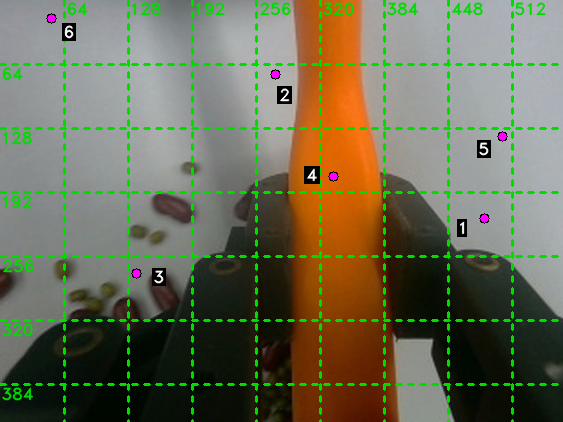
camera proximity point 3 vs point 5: point 3
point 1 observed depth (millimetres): 163
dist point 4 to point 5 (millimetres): 136
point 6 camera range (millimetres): 139
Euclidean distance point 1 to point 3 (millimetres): 142
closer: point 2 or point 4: point 4
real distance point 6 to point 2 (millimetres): 81
